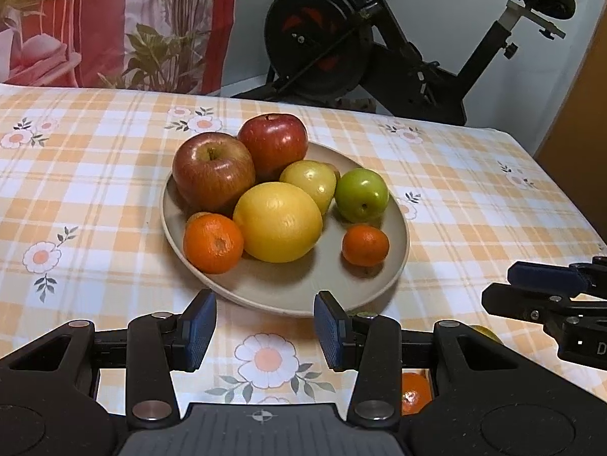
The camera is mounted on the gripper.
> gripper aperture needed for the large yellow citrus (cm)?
5.5
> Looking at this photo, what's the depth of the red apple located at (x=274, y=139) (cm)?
30.2
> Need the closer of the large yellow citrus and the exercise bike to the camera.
large yellow citrus
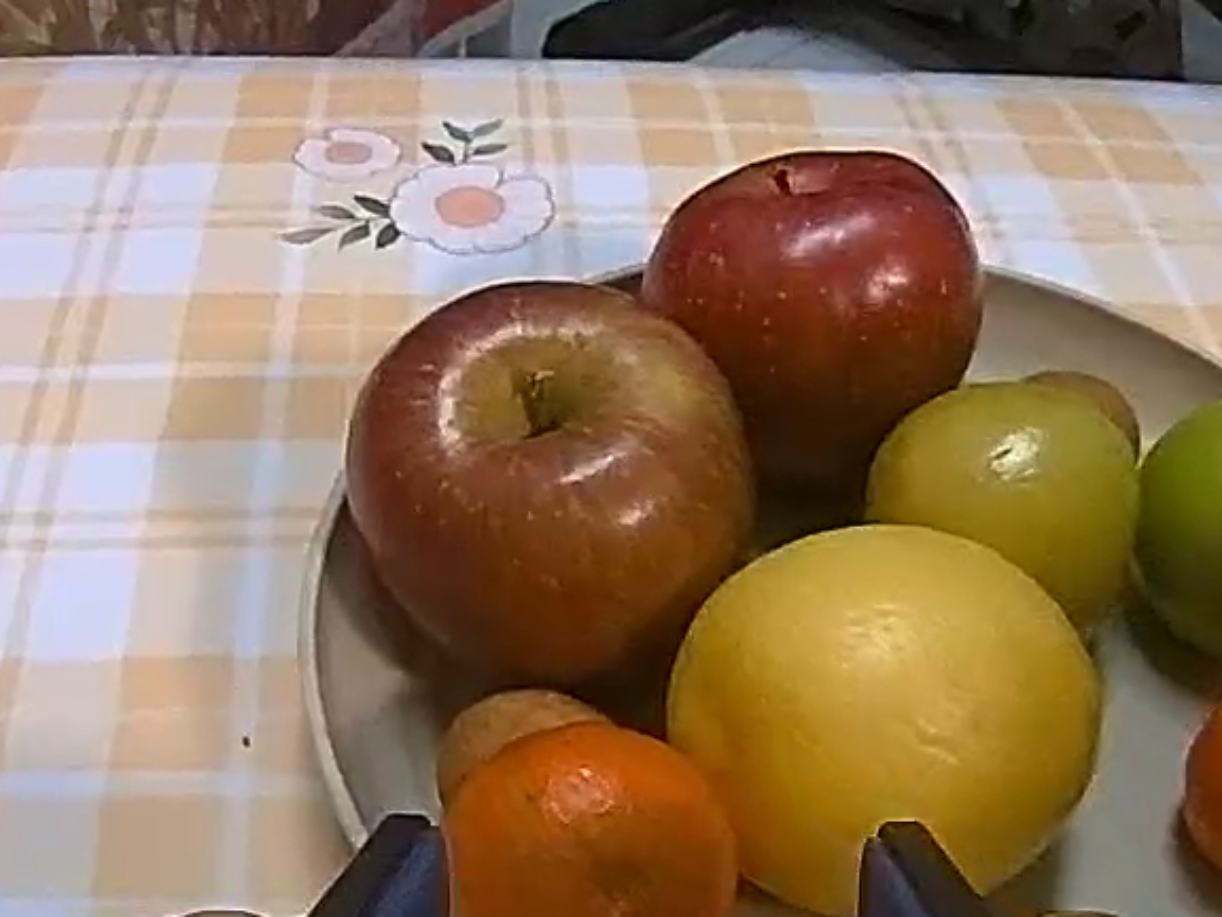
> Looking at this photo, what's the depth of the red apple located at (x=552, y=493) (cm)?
22.5
